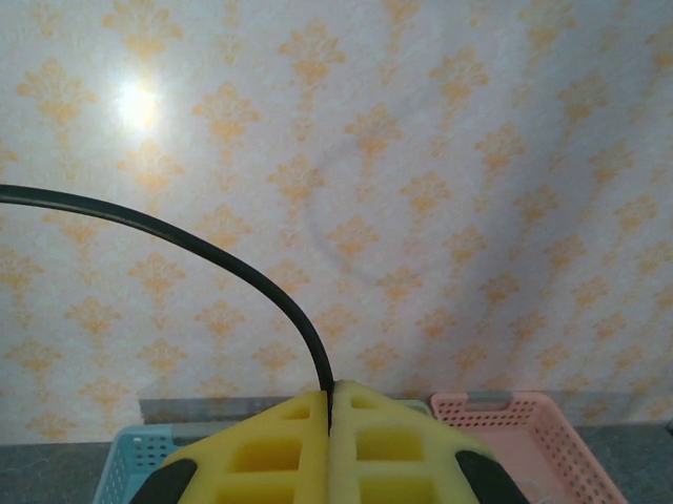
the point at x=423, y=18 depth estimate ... 14.4 inches.
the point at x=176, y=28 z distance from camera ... 13.4 inches.
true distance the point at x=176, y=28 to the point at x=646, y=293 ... 27.0 inches.
